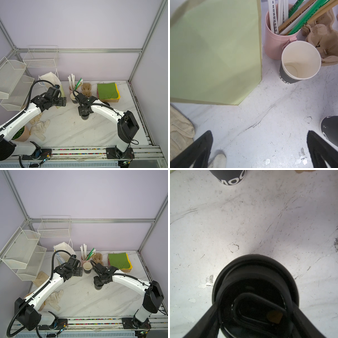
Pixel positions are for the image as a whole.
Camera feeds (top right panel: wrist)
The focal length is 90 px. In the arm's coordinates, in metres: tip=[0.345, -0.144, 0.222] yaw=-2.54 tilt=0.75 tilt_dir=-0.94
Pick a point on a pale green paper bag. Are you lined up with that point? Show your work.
Pale green paper bag: at (201, 51)
Going straight down, the gripper lands at: (261, 120)
Error right in the image ≈ -0.044 m
Error up in the image ≈ 0.064 m
Image right, in the arm's axes = (cos(yaw), sin(yaw)) = (cos(-2.54), sin(-2.54)) = (-0.824, -0.566)
Image up, in the arm's axes = (-sin(yaw), cos(yaw)) = (0.566, -0.824)
Move = error right × image right + error up × image up = -0.044 × (-0.824, -0.566) + 0.064 × (0.566, -0.824) = (0.072, -0.028) m
New position = tip + move = (0.345, -0.144) + (0.072, -0.028) = (0.417, -0.172) m
Distance to move = √(0.072² + (-0.028)²) = 0.077 m
Lined up (within 0.02 m)? 0.077 ≥ 0.02, so no
